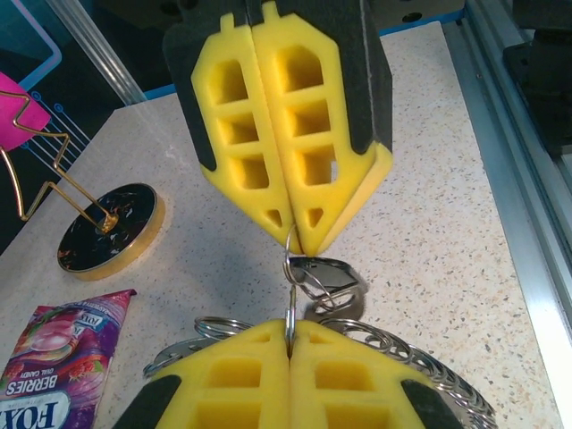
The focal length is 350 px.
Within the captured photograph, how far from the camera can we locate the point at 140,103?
0.775 meters

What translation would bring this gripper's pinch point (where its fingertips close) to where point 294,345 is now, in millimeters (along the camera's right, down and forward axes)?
(1, -5, -16)

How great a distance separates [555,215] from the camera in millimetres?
288

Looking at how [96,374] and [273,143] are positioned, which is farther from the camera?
[96,374]

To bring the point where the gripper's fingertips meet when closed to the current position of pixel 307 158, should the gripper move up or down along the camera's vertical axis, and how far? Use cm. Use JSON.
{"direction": "up", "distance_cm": 4.9}

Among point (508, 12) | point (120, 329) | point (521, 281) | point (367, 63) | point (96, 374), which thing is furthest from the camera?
point (508, 12)

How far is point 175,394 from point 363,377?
0.036 m

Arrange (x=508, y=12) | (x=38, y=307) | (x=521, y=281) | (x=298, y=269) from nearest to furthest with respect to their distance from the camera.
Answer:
(x=298, y=269) < (x=521, y=281) < (x=38, y=307) < (x=508, y=12)

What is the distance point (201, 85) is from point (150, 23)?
0.042 metres

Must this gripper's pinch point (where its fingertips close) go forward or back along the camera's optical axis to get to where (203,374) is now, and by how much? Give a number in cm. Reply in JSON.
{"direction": "back", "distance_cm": 2.7}

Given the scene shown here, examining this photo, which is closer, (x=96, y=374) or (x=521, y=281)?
(x=521, y=281)

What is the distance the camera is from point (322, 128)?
0.297 feet

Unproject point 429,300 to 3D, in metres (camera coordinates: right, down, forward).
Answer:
(0.115, 0.069, 0.277)

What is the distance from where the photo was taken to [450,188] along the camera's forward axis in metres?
0.340

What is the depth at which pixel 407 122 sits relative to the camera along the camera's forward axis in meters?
0.423

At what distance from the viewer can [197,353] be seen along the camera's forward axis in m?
0.074

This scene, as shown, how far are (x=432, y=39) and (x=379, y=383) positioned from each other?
58.7 centimetres

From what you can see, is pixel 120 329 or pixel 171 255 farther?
pixel 171 255

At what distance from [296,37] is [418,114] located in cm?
39.3

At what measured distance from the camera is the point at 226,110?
90 mm

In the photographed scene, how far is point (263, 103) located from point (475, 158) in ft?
1.099

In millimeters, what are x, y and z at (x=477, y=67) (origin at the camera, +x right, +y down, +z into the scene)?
(252, -192, 452)

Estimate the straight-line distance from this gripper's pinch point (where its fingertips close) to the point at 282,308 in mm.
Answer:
232

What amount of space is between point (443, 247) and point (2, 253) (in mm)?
654

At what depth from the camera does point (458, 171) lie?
1.146 ft

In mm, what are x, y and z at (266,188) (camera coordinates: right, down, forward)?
(-5, -7, 96)

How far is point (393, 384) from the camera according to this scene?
0.205ft
